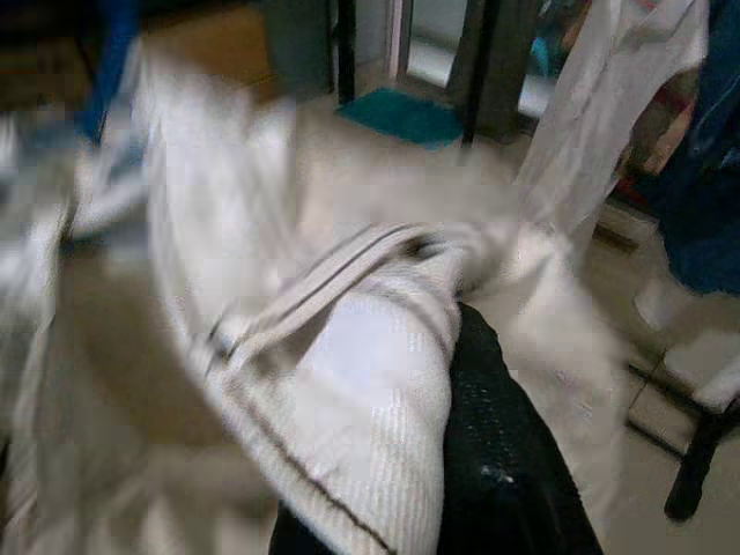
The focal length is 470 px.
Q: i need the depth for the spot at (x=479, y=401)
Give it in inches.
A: 2.5
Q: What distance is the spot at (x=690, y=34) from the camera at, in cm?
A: 53.9
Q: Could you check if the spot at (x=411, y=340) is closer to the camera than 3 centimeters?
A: No.
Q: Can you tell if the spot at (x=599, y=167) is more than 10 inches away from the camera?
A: Yes.
